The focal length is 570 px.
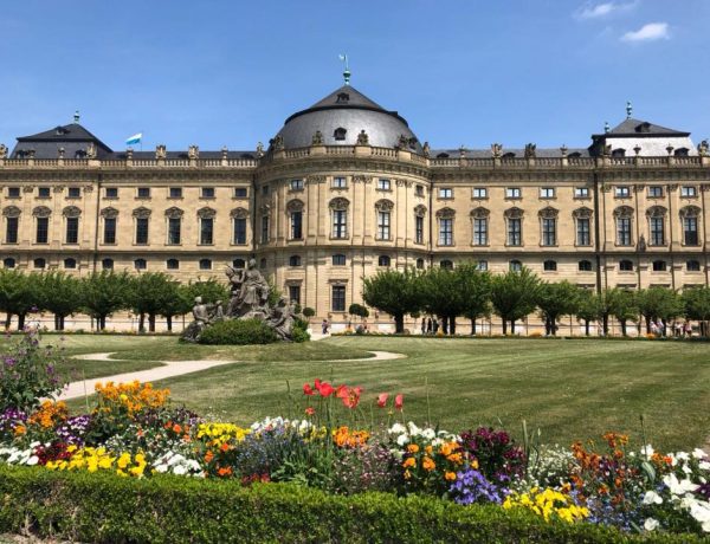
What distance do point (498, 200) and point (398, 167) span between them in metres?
13.4

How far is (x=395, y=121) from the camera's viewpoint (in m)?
68.3

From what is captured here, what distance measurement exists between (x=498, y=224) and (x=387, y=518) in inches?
2581

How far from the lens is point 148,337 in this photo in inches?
1618

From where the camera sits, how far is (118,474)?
6398 mm

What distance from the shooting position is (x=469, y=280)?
4691cm

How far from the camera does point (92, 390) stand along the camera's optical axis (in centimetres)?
1534

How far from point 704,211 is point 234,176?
55.0 m

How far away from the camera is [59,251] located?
6894 cm

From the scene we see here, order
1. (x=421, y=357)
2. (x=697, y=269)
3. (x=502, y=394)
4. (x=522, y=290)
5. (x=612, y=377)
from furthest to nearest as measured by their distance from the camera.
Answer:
1. (x=697, y=269)
2. (x=522, y=290)
3. (x=421, y=357)
4. (x=612, y=377)
5. (x=502, y=394)

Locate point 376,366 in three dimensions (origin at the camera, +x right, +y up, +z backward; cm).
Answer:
(85, -365, -2214)

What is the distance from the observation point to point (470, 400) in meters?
13.6

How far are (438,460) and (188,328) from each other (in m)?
28.5

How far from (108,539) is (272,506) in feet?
6.38

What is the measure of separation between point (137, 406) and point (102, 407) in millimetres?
664

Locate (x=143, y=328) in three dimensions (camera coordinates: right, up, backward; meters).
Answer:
(-21.79, -5.80, -58.94)

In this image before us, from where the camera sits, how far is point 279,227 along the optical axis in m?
64.7

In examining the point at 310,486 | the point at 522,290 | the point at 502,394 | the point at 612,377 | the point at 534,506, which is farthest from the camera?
the point at 522,290

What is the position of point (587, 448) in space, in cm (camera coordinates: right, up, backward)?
(371, -283, -912)

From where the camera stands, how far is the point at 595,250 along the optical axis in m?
66.8

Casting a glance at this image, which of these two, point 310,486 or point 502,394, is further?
point 502,394
